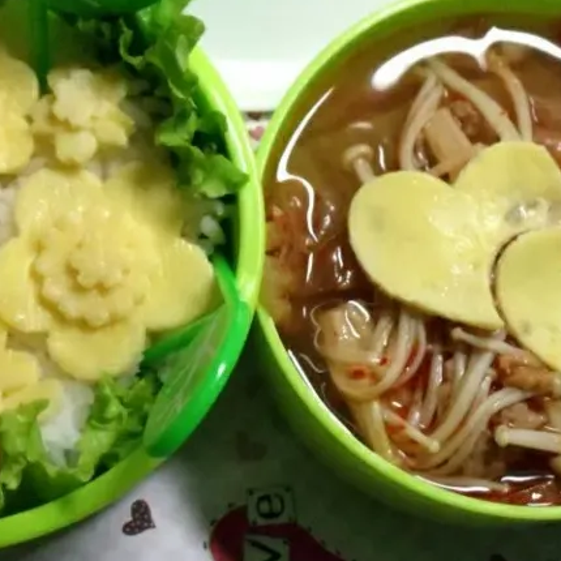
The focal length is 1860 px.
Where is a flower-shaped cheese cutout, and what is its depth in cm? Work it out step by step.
Pixel: (98, 269)
Opposite edges: (4, 245), (213, 300)
Size in the image = √((213 − 4)² + (300 − 245)²) = 216 px
Physical size ≈ 4.2 cm
Distance from the camera = focal length × physical size ÷ size in the image = 1860 × 4.2 ÷ 216 = 36.2 cm
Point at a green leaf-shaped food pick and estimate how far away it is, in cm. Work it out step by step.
Pixel: (196, 365)
Opposite edges: (154, 454), (235, 277)
Size in the image = √((235 − 154)² + (454 − 277)²) = 195 px
Physical size ≈ 3.5 cm
Distance from the camera = focal length × physical size ÷ size in the image = 1860 × 3.5 ÷ 195 = 33.4 cm
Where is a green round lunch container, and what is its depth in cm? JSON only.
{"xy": [98, 488], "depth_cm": 34.6}
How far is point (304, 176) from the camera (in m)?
0.400
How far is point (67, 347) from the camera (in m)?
0.359
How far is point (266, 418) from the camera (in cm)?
40.6
